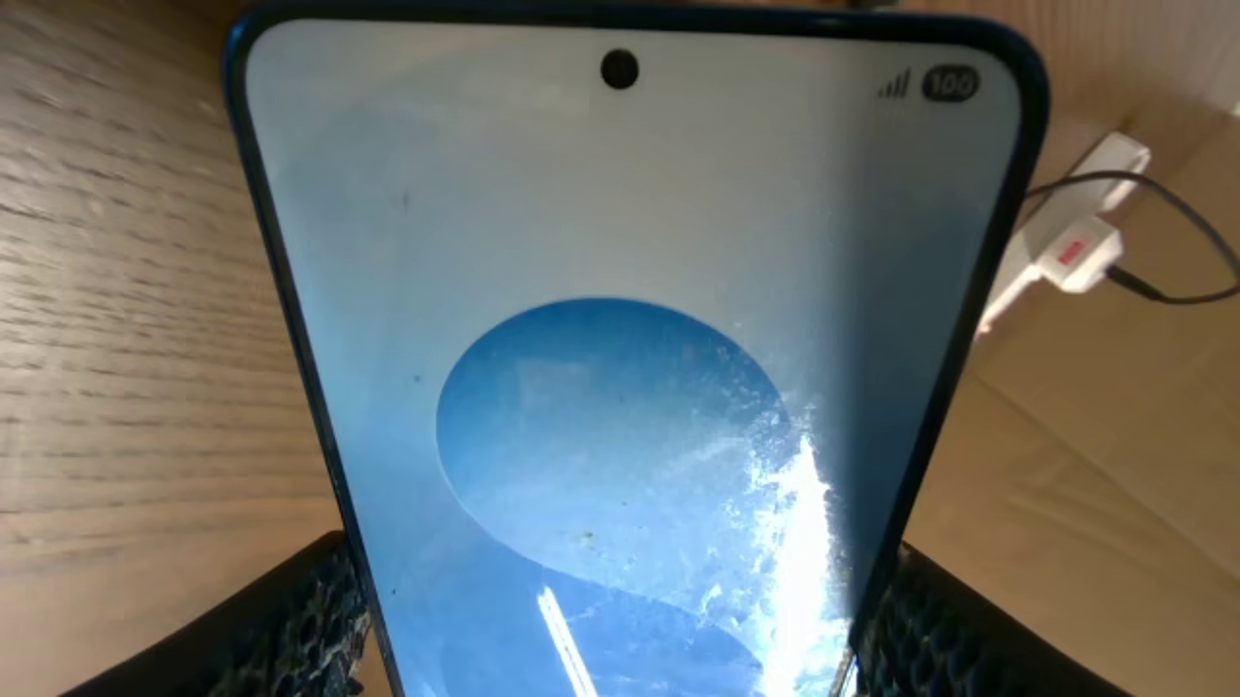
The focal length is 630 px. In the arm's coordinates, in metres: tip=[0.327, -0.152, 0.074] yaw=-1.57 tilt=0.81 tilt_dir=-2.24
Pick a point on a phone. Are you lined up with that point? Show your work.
Phone: at (634, 219)
Where the gripper would land if it went straight down: (619, 571)
Offset right in the picture ≈ 0.012 m
Offset up in the picture ≈ 0.055 m
Picture right, in the arm's axes = (cos(yaw), sin(yaw)) = (cos(-1.57), sin(-1.57)) = (0.001, -1.000)
Picture up, in the arm's axes = (-sin(yaw), cos(yaw)) = (1.000, 0.001)
Move = offset right · picture right + offset up · picture up = 0.012 · (0.001, -1.000) + 0.055 · (1.000, 0.001) = (0.055, -0.012) m
Target = tip + move = (0.327, -0.152) + (0.055, -0.012) = (0.382, -0.164) m
Length of the move = √(0.055² + (-0.012)²) = 0.056 m
Lined up (within 0.02 m)? 0.056 ≥ 0.02, so no
